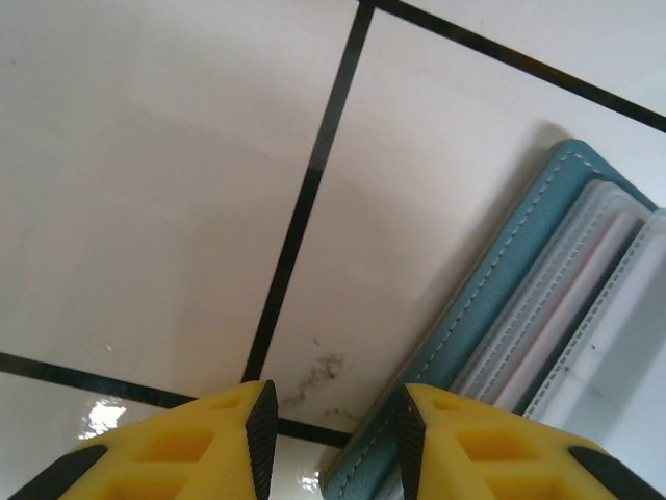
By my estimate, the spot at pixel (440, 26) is 9.6 cm from the camera.
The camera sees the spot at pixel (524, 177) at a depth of 10.2 cm.
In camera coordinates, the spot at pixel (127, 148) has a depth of 8.7 cm.
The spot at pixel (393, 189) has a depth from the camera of 9.6 cm.
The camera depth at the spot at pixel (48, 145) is 8.4 cm.
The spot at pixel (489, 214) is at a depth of 10.1 cm.
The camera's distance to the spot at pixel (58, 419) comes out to 8.8 cm.
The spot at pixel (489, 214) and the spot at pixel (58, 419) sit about 10.8 cm from each other.
